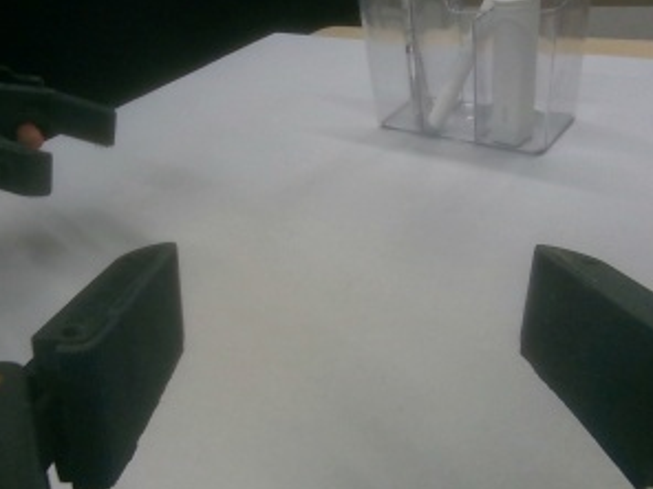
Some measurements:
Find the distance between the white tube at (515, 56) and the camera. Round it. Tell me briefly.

27 centimeters.

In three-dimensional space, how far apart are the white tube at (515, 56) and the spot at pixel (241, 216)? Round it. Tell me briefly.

~19 centimeters

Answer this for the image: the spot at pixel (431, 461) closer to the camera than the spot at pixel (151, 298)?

No.

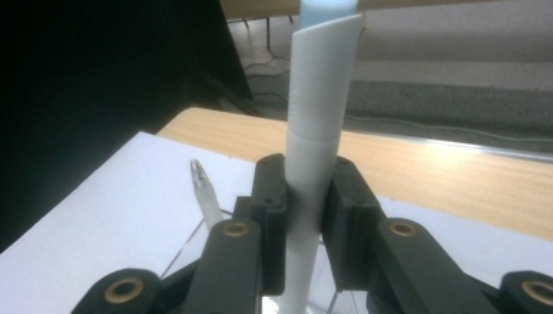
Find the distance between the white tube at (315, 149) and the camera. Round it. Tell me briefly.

8 centimeters.

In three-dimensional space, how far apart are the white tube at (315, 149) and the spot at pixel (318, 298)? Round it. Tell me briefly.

~19 centimeters

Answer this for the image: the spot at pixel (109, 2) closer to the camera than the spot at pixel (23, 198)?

No.

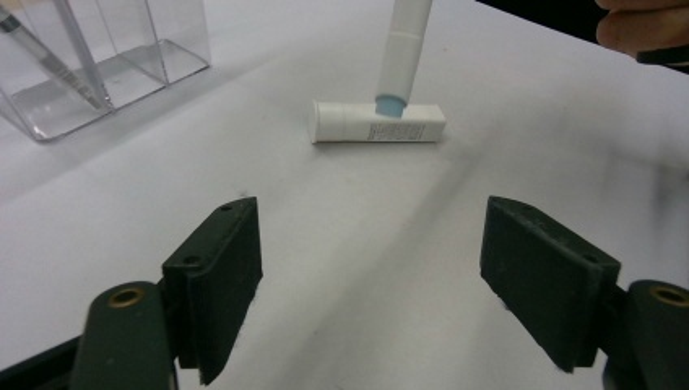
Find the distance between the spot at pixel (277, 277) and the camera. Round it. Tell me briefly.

17 centimeters.

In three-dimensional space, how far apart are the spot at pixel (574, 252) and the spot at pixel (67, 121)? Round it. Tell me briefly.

~25 centimeters

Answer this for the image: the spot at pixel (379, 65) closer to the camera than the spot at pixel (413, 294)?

No.

